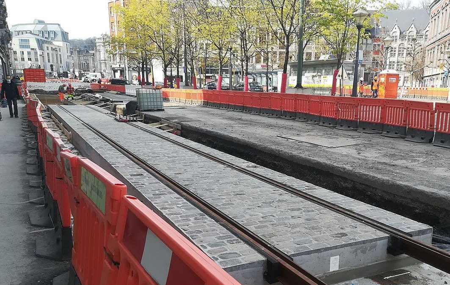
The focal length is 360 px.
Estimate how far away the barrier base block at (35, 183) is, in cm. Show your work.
Edge pixels: (28, 183), (41, 183)
Real size ≈ 27.5 cm
Size in pixels = 41 - 28 = 13 px
Depth = focal length · real size / size in pixels = 360 · 27.5 / 13 = 761.5 cm
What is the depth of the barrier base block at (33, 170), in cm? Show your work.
Edge pixels: (26, 170), (39, 170)
Real size ≈ 33.9 cm
Size in pixels = 39 - 26 = 13 px
Depth = focal length · real size / size in pixels = 360 · 33.9 / 13 = 938.8 cm
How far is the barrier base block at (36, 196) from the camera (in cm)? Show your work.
Edge pixels: (28, 196), (43, 196)
Real size ≈ 28.6 cm
Size in pixels = 43 - 28 = 15 px
Depth = focal length · real size / size in pixels = 360 · 28.6 / 15 = 686.4 cm
